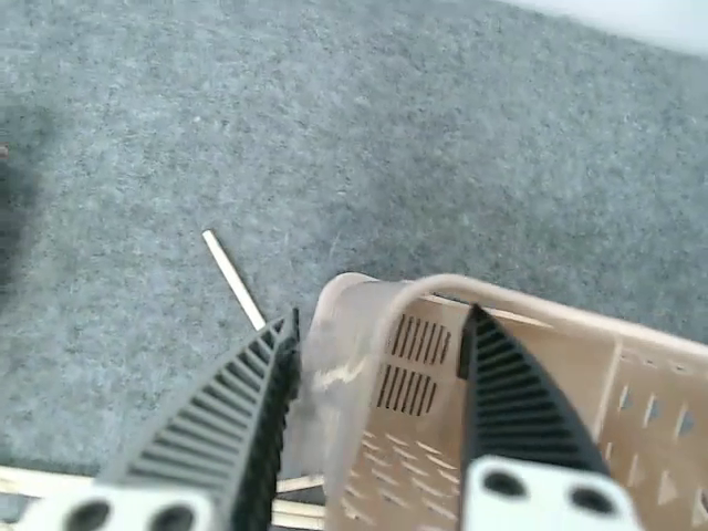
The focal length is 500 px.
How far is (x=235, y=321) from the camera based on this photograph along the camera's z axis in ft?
0.80

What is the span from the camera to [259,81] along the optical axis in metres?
0.25

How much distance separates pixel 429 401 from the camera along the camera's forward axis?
0.25 meters

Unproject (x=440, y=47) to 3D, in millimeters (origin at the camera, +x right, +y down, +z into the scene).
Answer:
(52, -117, 273)

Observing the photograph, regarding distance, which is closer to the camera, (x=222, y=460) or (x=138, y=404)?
(x=222, y=460)

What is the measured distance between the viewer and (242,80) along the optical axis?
25.0 cm

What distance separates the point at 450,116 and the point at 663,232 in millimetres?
150

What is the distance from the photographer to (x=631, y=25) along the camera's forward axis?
0.30m

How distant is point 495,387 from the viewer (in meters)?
0.10

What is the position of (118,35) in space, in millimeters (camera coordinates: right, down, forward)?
(-107, -107, 240)

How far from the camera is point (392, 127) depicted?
268 millimetres

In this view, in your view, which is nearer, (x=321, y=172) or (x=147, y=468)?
(x=147, y=468)

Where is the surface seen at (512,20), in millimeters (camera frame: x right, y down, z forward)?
(94, -136, 284)

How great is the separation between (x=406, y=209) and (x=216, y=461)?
0.664ft

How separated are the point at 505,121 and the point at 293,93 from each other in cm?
11.8

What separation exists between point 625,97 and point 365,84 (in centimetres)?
15.6

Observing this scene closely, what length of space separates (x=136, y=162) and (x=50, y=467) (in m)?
0.14

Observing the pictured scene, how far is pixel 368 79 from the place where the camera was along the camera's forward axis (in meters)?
0.27

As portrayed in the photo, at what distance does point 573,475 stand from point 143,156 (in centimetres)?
22.3

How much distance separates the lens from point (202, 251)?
9.57 inches

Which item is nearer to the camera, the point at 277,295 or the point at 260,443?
the point at 260,443
